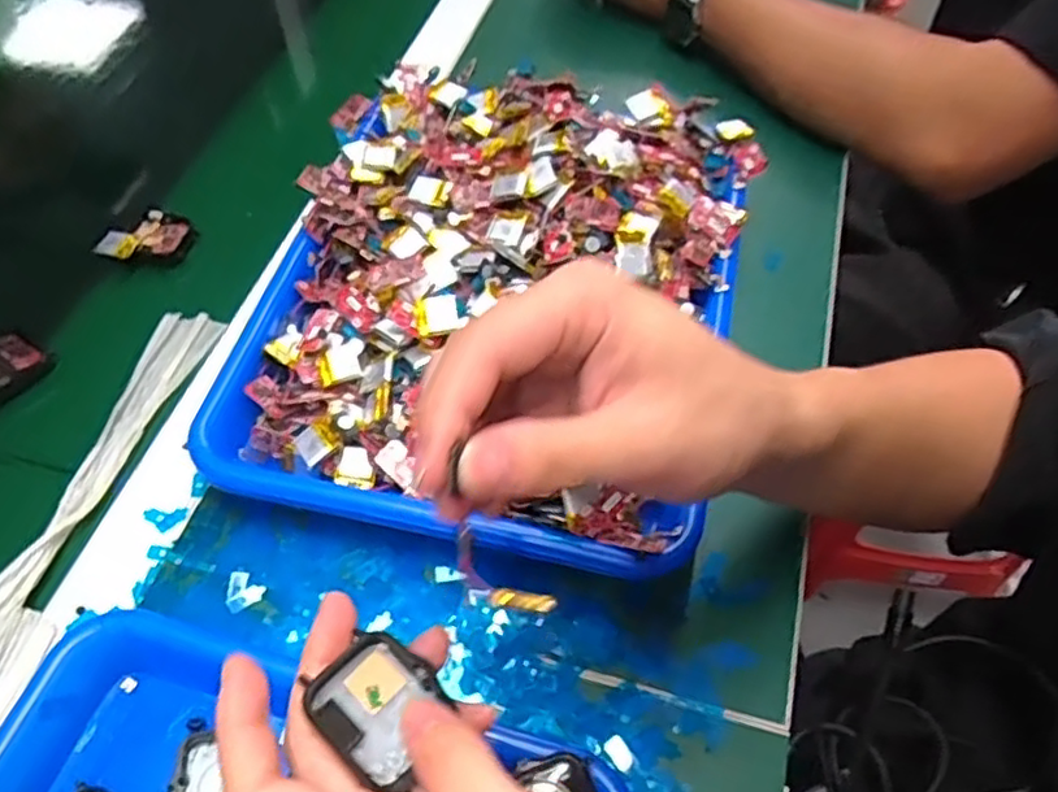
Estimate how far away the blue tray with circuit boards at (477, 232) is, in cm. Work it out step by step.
Edge pixels: (195, 419), (702, 530)
Actual span: about 29.2 cm
Span in pixels = sqrt((702 - 195)^2 + (530 - 419)^2) = 519 px
Focal length: about 760 px
Distance = focal length * actual span / span in pixels = 760 * 29.2 / 519 = 42.8 cm
